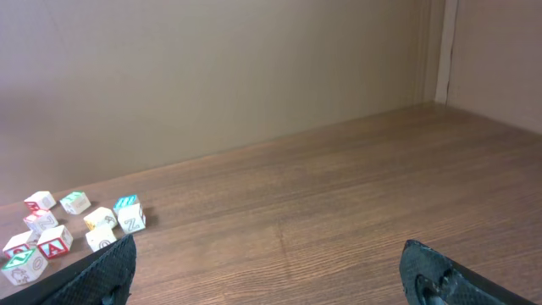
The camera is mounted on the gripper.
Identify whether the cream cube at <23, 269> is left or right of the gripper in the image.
Left for the cream cube at <23, 269>.
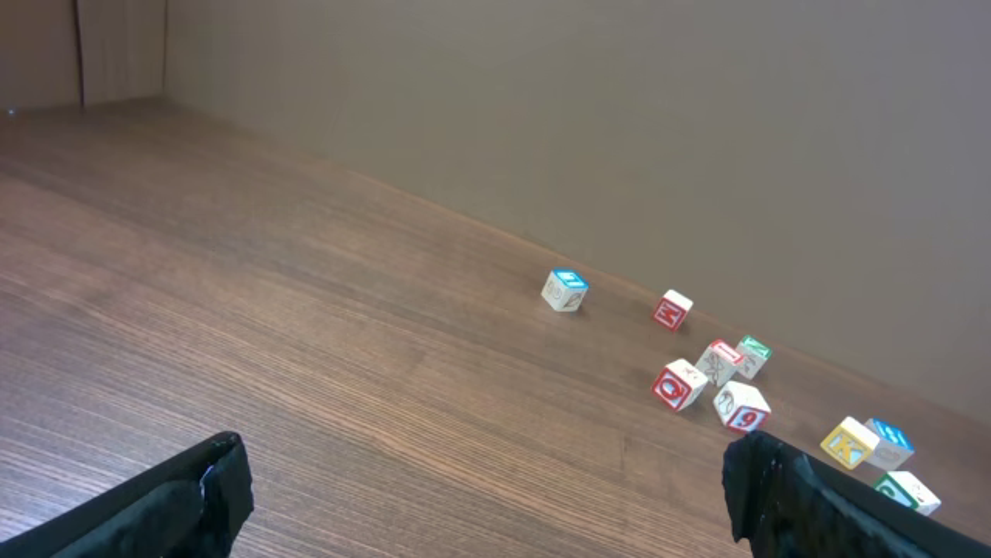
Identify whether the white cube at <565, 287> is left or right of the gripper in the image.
Right for the white cube at <565, 287>.
